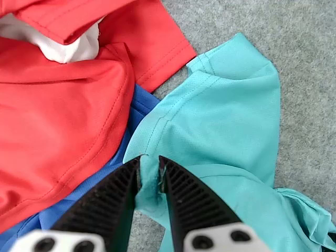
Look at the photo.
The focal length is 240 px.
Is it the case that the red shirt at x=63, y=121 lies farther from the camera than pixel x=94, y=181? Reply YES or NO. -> NO
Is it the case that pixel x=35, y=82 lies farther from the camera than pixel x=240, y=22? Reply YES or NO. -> NO
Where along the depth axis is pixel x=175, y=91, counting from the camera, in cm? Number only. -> 19.8
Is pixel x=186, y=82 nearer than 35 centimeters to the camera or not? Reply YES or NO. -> YES
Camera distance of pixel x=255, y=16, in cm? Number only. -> 21.9
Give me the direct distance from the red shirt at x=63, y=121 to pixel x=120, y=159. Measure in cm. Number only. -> 5.8
